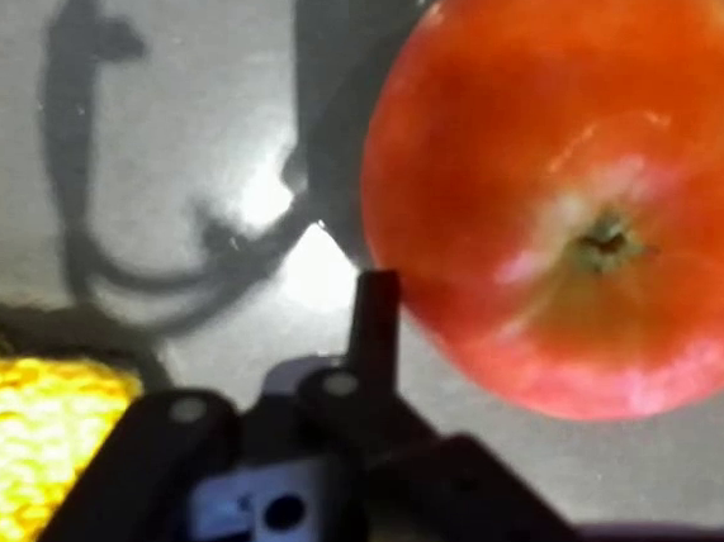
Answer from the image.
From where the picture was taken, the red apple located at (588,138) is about 13 cm away.
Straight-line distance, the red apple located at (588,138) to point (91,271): 14 cm.
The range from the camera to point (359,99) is 21 cm.
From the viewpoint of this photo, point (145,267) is 23 cm away.
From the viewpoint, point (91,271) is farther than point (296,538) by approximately 11 cm.
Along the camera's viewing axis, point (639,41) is 14 cm out.
